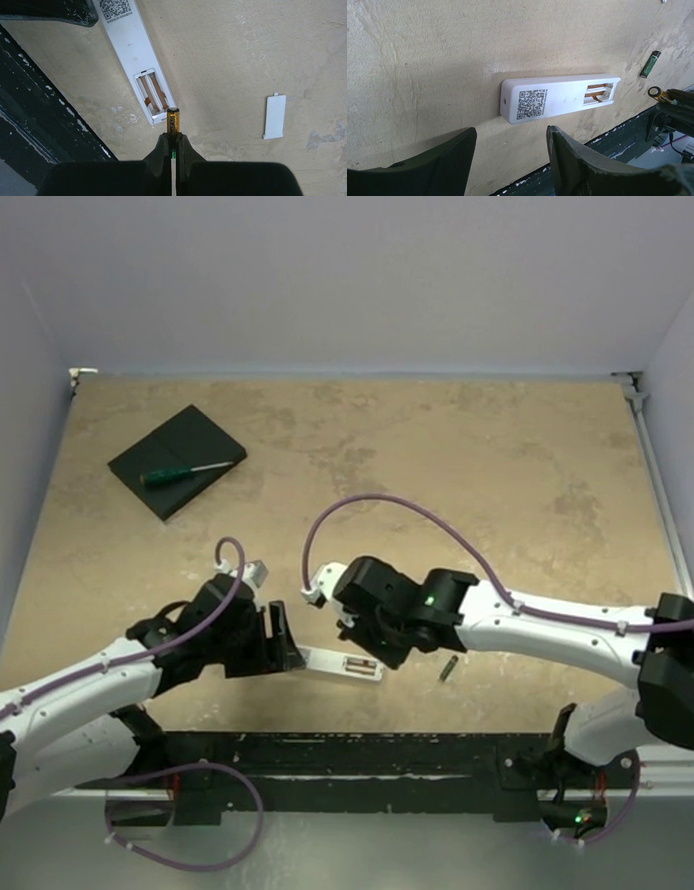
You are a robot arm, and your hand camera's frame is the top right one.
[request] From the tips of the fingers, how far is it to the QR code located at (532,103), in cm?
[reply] Approx. 2.6 centimeters.
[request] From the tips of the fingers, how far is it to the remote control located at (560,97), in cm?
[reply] Approx. 5.3 centimeters.
